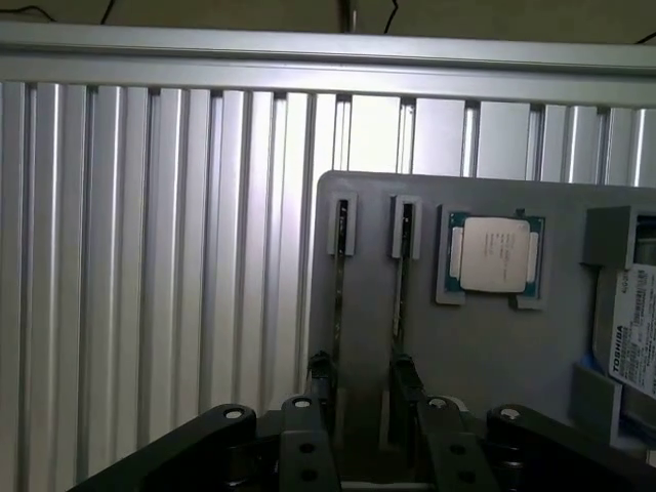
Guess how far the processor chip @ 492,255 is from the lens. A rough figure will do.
~9 in
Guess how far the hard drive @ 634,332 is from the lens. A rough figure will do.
~8 in
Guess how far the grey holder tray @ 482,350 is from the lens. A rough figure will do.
~10 in
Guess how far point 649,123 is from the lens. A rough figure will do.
~10 in
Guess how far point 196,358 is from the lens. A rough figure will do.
~10 in
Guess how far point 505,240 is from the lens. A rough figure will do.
~9 in
